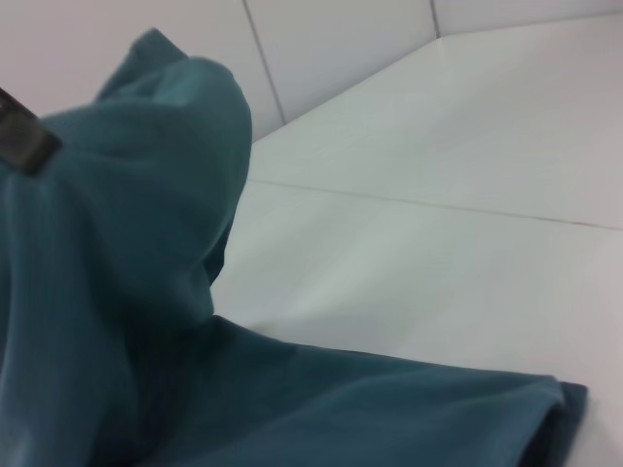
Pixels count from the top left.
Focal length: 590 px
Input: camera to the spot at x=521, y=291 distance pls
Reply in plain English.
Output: The depth of the spot at x=521, y=291 is 39.8 cm.
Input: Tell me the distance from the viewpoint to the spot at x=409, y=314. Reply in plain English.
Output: Looking through the camera, the spot at x=409, y=314 is about 41.3 cm away.
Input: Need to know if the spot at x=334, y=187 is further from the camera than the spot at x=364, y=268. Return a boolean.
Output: True
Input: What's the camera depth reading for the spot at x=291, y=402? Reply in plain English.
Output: The distance from the camera to the spot at x=291, y=402 is 36.0 cm.
